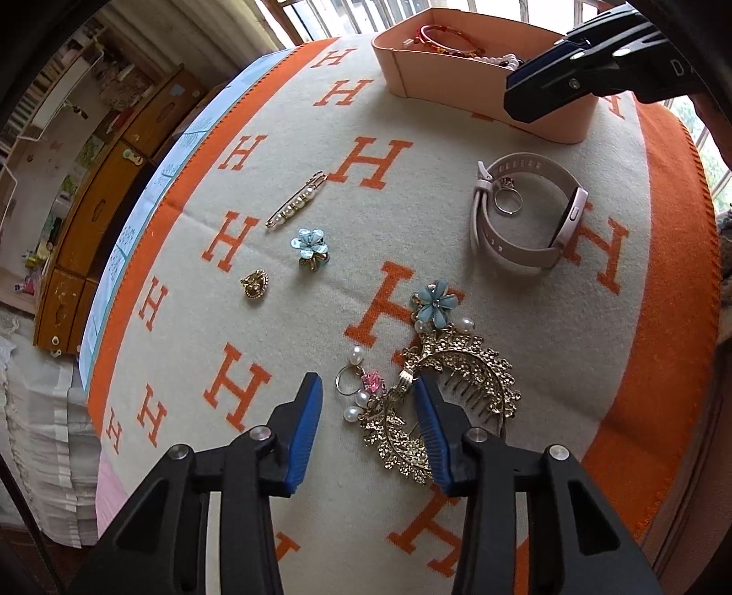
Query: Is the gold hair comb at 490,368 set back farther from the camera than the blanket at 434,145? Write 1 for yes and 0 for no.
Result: 0
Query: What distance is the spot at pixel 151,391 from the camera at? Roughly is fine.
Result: 19 cm.
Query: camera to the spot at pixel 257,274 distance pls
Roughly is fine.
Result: 17 cm.
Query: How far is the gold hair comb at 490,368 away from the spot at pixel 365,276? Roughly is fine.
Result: 8 cm.
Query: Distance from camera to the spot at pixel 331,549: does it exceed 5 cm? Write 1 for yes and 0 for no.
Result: 1
